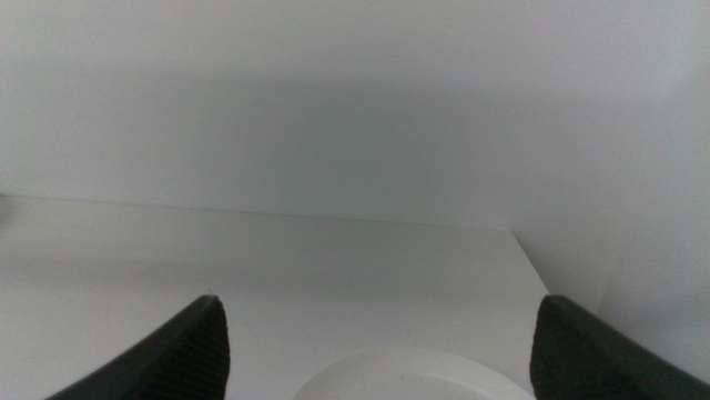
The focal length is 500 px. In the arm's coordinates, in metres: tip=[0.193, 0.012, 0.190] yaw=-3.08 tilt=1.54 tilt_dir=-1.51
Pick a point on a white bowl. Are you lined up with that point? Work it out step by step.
White bowl: at (401, 376)
Spot straight below the gripper: below the image
Offset right in the image ≈ 0.047 m
Offset up in the image ≈ 0.212 m
Image right, in the arm's axes = (cos(yaw), sin(yaw)) = (cos(-3.08), sin(-3.08)) = (-0.998, -0.062)
Image up, in the arm's axes = (-sin(yaw), cos(yaw)) = (0.062, -0.998)
Move = offset right * image right + offset up * image up = 0.047 * (-0.998, -0.062) + 0.212 * (0.062, -0.998) = (-0.034, -0.214) m
New position = tip + move = (0.193, 0.012) + (-0.034, -0.214) = (0.159, -0.202) m
Length of the move = sqrt((-0.034)^2 + (-0.214)^2) = 0.217 m
Lined up (within 0.02 m)? 0.217 >= 0.02, so no
